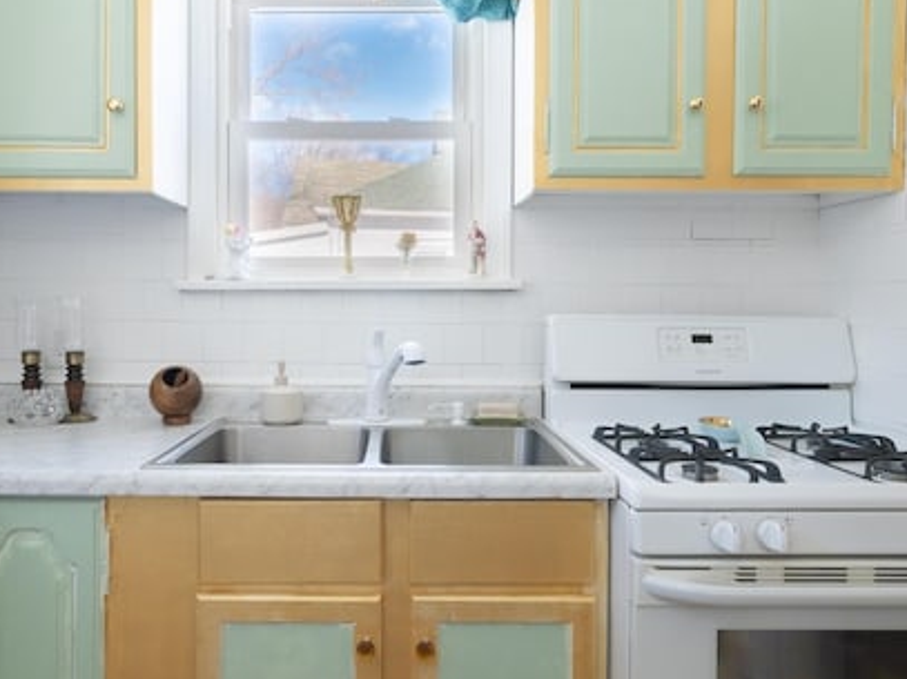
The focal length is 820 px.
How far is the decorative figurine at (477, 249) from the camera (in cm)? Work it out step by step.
Opposite edges: (476, 222), (479, 275)
True span ≈ 14.7 cm
Span in the image = √((479 − 476)² + (275 − 222)²) = 53 px
Distance from the camera = focal length × true span ÷ span in the image = 820 × 14.7 ÷ 53 = 227.4 cm
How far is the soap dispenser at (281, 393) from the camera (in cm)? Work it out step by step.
Opposite edges: (282, 360), (281, 425)
True span ≈ 16.9 cm
Span in the image = √((282 − 281)² + (425 − 360)²) = 65 px
Distance from the camera = focal length × true span ÷ span in the image = 820 × 16.9 ÷ 65 = 213.2 cm
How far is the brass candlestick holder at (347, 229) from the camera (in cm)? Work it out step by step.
Opposite edges: (346, 193), (346, 272)
True span ≈ 21.9 cm
Span in the image = 272 − 193 = 79 px
Distance from the camera = focal length × true span ÷ span in the image = 820 × 21.9 ÷ 79 = 227.3 cm
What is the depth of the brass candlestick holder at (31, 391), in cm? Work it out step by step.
Opposite edges: (32, 348), (32, 424)
True span ≈ 19.7 cm
Span in the image = 424 − 348 = 76 px
Distance from the camera = focal length × true span ÷ span in the image = 820 × 19.7 ÷ 76 = 212.6 cm
